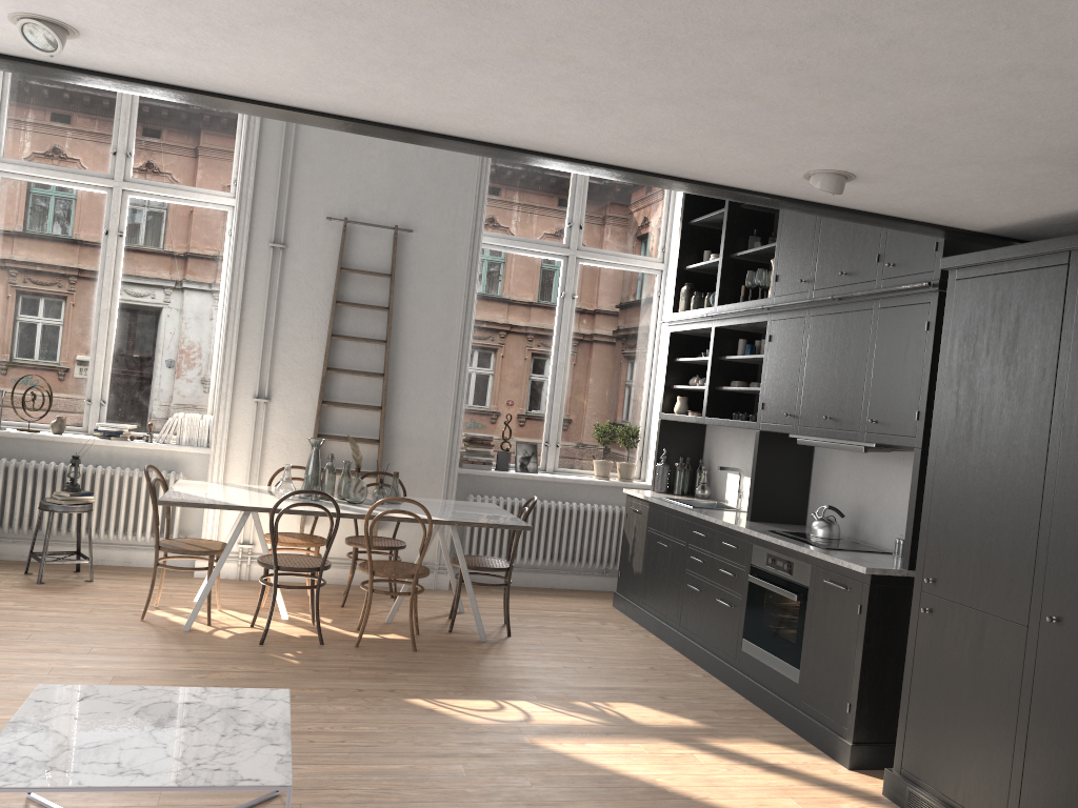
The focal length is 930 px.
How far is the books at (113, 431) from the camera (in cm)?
704.6
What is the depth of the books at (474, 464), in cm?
779.0
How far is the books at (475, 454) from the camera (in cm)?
780.7
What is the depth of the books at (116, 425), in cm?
706.0
